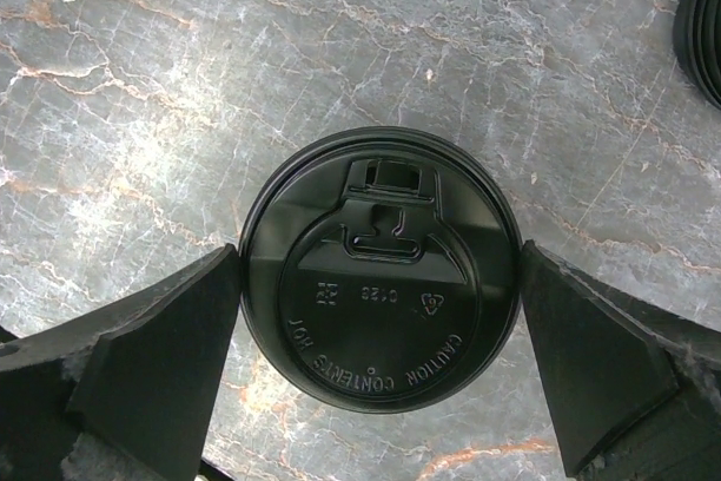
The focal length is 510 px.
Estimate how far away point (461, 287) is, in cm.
14.4
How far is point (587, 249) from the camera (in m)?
0.260
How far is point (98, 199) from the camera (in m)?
0.243
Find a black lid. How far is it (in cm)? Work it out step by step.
Location: (378, 248)
Edges: (379, 127), (379, 412)
Size in pixels = 412 - 127 = 285 px
Real size ≈ 8.3 cm
Depth = focal length * real size / size in pixels = 510 * 8.3 / 285 = 14.9 cm
